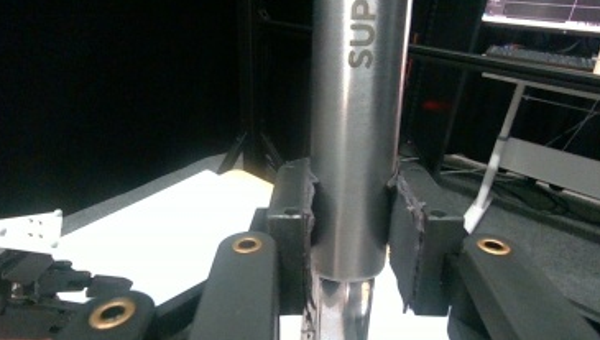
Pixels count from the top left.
> Is it the steel tube @ <352, 101> or the surface at <74, 339> that's closer to the camera? Answer in JSON.
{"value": "surface at <74, 339>"}
> Camera distance of the surface at <285, 192>? I need it in centimeters. Answer in JSON.
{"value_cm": 8.5}
> For this image, determine the depth of the surface at <76, 283>. I need it in centimeters. Answer in JSON.
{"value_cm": 36.7}
> Roughly how far is the surface at <76, 283> from the steel tube @ <352, 101> in the actual scene? I need it in centimeters. Answer in JSON.
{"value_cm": 39.1}
> From the camera, how far is the surface at <577, 296>? I need it in centimeters. Answer in JSON.
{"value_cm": 121.5}
